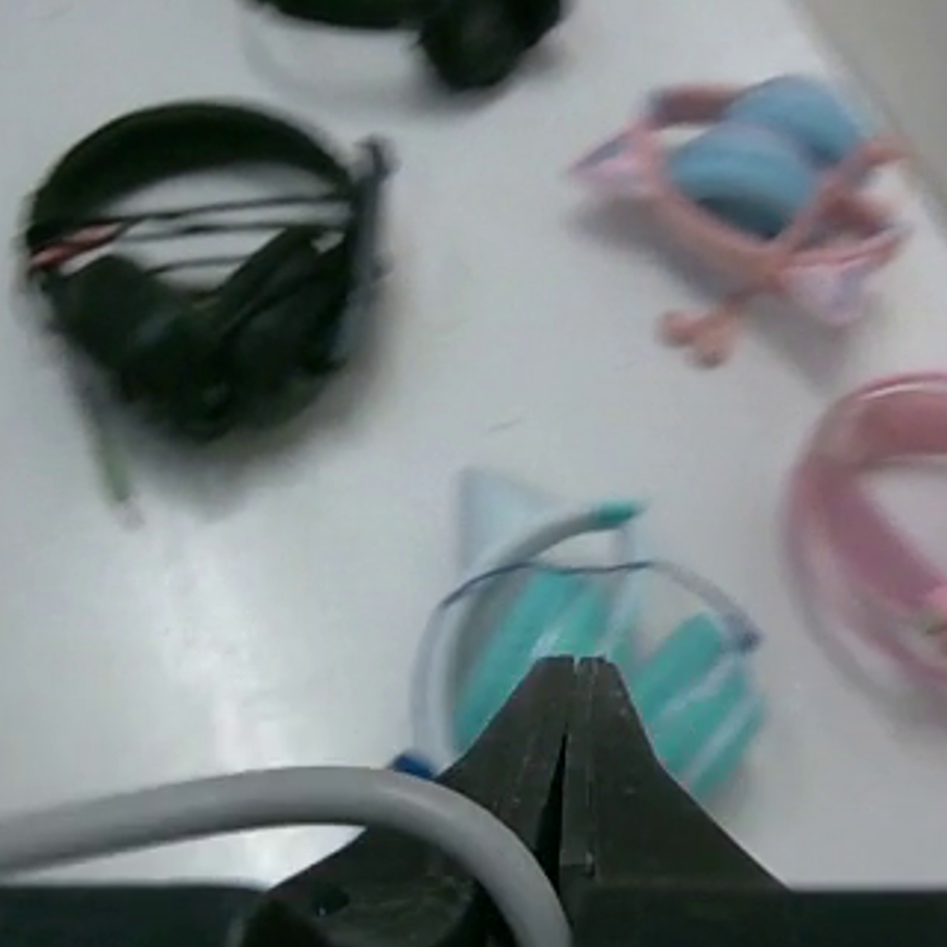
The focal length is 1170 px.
Prompt: Suppose an object were set at the exact midpoint of the ear cup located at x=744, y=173 and the black headphones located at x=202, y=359. Would it show up left of the ear cup in the image?
Response: yes

Prompt: Which side of the ear cup, right or left, should a spoon go if it must sit between the ear cup and the black headphones in the picture?
Response: left

Prompt: If you could just squeeze the ear cup through an opening, would the black headphones make it through that same opening?
Response: no

Prompt: If the ear cup and the black headphones were each laid flat in a case, which would need the shorter case, the ear cup or the black headphones?
Response: the ear cup

